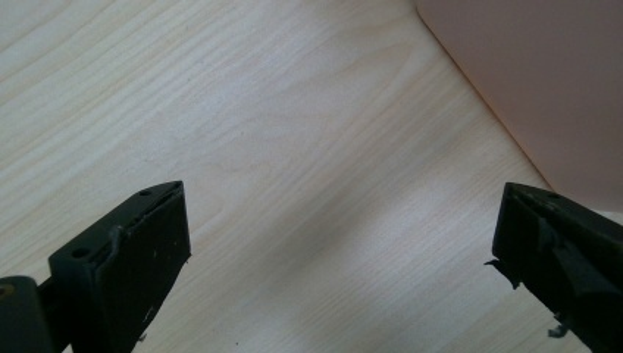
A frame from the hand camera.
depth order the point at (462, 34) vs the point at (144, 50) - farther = The point at (144, 50).
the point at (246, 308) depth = 0.162 m.
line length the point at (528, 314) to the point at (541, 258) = 0.115 m.
